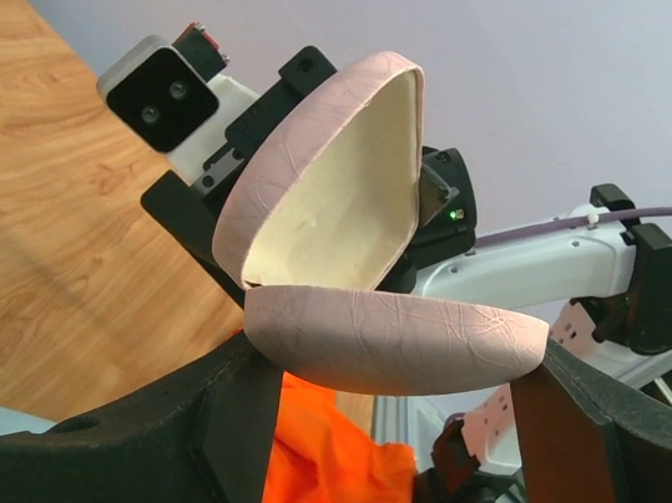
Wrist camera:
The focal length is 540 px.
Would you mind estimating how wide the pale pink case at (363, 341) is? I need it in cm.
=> 1.8 centimetres
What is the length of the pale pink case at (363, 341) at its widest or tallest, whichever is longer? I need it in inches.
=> 2.2 inches
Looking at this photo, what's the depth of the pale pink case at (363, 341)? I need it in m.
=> 0.090 metres
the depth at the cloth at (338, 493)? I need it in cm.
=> 53.7 centimetres
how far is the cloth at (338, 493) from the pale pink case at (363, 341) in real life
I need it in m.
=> 0.503 metres
